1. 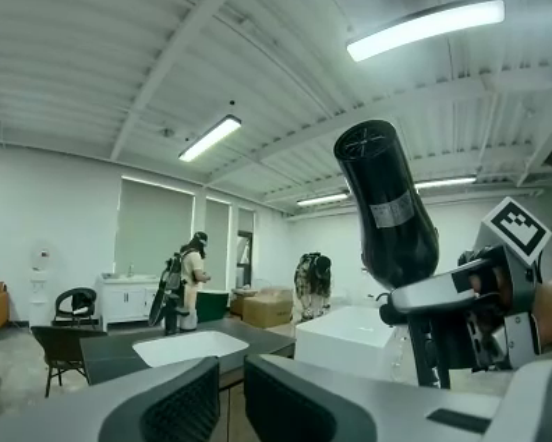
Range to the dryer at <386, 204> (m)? Approximately 0.18 m
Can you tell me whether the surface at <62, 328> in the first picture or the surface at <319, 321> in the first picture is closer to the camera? The surface at <62, 328> in the first picture
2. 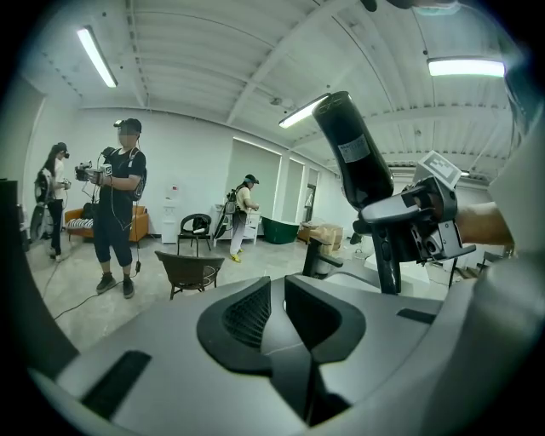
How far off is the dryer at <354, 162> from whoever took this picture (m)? Approximately 0.14 m
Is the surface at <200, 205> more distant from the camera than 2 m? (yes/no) Yes
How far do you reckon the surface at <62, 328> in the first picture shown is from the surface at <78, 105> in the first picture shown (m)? Approximately 2.49 m
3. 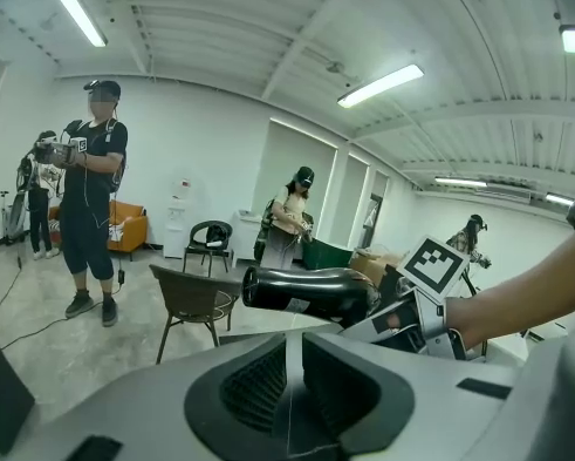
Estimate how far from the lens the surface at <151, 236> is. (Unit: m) Approximately 2.36 m
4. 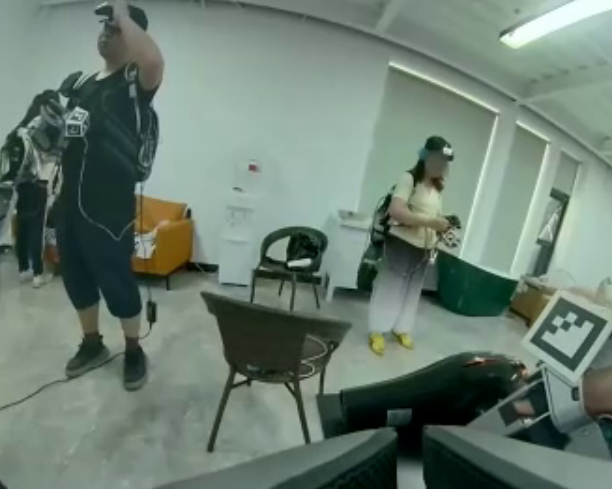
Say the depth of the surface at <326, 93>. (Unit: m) Approximately 2.76 m
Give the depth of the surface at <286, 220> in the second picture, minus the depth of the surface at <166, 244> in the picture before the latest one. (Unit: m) 1.89 m
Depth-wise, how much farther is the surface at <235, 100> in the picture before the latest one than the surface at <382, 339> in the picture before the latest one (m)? Approximately 2.35 m
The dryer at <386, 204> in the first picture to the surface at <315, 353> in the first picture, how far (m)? Approximately 1.77 m
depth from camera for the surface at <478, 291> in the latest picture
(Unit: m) Approximately 2.60 m
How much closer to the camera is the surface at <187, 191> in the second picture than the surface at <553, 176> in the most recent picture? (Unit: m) 0.61 m
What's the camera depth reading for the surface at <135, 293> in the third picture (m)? Approximately 1.28 m
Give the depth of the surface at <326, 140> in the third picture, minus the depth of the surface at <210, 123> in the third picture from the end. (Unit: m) 0.92 m
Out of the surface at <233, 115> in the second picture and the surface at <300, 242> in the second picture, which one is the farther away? The surface at <300, 242> in the second picture
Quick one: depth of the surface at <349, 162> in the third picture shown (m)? Approximately 3.66 m
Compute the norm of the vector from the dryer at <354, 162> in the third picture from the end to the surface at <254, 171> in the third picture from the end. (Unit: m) Approximately 3.31 m
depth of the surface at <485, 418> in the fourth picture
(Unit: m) Approximately 0.18 m
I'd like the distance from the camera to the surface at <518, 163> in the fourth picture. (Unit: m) Approximately 3.00 m
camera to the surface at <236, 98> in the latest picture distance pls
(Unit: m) Approximately 2.75 m
